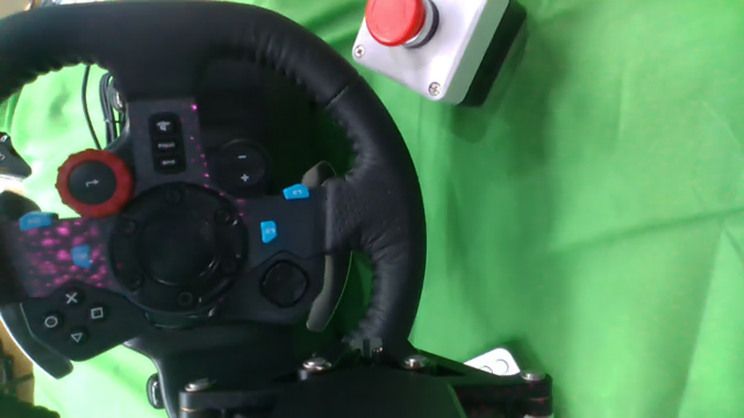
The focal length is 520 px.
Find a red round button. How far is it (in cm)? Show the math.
Pixel: (391, 30)
Opposite edges: (366, 23), (423, 23)
Apparent span = 423 − 366 = 57 px
Physical span ≈ 3.2 cm
Depth = focal length × physical span / apparent span = 520 × 3.2 / 57 = 29.2 cm
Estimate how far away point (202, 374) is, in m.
0.335
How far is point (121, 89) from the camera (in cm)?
26.9
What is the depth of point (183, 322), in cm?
28.7
